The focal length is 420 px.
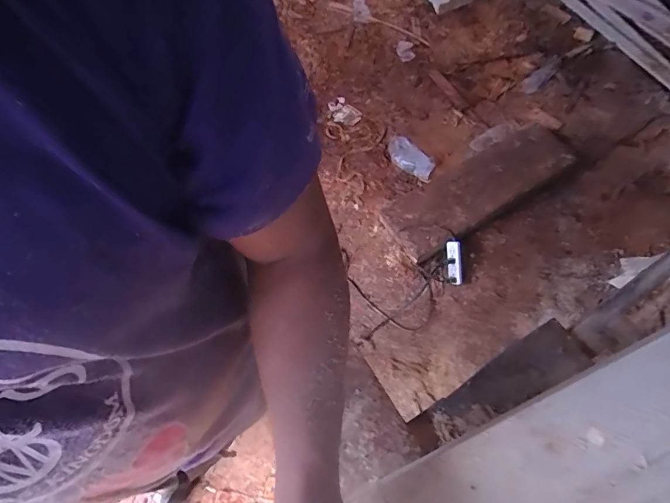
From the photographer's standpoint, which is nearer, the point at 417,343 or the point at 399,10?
the point at 417,343

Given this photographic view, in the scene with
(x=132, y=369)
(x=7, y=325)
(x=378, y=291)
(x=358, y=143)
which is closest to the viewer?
(x=7, y=325)

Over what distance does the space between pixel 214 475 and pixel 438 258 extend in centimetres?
95.3

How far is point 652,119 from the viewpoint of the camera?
1.748 metres

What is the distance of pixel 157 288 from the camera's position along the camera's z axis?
0.736 feet

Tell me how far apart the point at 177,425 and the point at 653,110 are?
7.104 feet

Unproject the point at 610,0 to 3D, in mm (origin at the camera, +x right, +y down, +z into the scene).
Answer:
(1275, -1161, 1950)

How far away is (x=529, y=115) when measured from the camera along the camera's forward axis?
1774 millimetres

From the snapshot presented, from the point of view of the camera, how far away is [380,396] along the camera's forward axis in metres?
0.496

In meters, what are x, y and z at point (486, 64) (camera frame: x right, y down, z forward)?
(0.672, -0.828, 1.870)

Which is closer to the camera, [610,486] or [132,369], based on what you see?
[132,369]

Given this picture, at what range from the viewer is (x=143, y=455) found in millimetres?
312

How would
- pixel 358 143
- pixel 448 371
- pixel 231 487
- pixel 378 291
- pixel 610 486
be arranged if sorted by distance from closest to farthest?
pixel 610 486
pixel 231 487
pixel 448 371
pixel 378 291
pixel 358 143

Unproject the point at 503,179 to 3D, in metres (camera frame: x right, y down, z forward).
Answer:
(0.577, -0.247, 1.439)

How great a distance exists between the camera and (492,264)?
1.454 metres

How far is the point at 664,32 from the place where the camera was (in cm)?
187.4

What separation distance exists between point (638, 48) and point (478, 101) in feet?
2.564

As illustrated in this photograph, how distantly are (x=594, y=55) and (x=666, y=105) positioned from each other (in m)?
0.382

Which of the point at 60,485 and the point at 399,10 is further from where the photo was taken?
the point at 399,10

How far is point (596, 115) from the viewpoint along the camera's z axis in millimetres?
1845

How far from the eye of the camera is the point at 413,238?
1401 millimetres

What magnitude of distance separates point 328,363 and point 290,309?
0.052 metres

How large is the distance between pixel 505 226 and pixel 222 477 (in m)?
1.206
